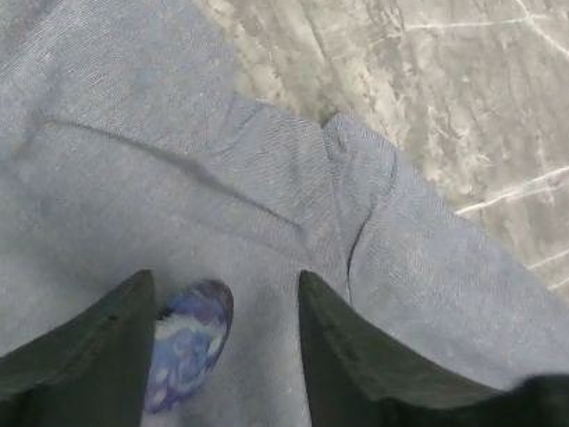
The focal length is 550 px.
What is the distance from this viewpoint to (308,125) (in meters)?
0.181

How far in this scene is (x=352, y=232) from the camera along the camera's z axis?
202 millimetres

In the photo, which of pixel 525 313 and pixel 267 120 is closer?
pixel 267 120

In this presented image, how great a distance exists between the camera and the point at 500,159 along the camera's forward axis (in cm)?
24.1

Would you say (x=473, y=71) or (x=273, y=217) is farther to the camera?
(x=473, y=71)

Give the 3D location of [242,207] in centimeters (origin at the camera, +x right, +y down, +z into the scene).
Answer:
(-1.4, -0.2, 17.5)

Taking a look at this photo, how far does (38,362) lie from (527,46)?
0.226 meters

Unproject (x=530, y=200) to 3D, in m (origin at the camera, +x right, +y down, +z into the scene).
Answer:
(0.113, -0.006, 0.260)

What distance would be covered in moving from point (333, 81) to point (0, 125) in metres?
0.105

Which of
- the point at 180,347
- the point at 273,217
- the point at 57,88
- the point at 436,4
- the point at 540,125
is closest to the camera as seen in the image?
the point at 57,88

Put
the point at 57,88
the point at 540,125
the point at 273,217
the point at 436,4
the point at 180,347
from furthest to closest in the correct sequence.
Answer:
the point at 540,125
the point at 436,4
the point at 273,217
the point at 180,347
the point at 57,88

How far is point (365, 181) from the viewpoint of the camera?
0.199 m

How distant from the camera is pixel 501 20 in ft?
0.731

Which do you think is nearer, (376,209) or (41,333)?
(41,333)

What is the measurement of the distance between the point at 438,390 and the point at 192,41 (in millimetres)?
118

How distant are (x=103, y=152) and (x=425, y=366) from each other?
0.333 feet

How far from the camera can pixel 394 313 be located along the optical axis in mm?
222

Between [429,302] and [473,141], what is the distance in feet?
0.225

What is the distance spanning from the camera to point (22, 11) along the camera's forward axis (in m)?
0.129

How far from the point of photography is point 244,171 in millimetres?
171

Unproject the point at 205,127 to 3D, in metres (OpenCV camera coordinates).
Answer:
(-0.024, -0.025, 0.161)

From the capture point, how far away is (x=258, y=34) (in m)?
0.166

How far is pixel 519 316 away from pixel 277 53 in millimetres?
174
